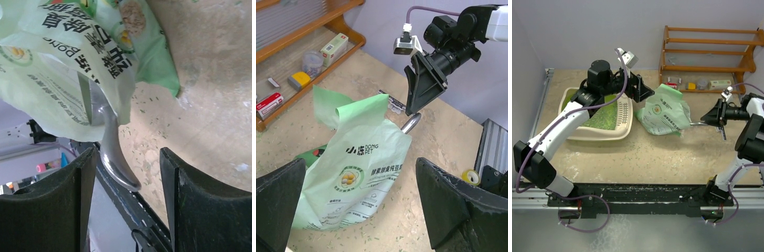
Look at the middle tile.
- Is the bag at (359, 173) less than 0.07 m away from the gripper tips or not? Answer in JSON.
- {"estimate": false}
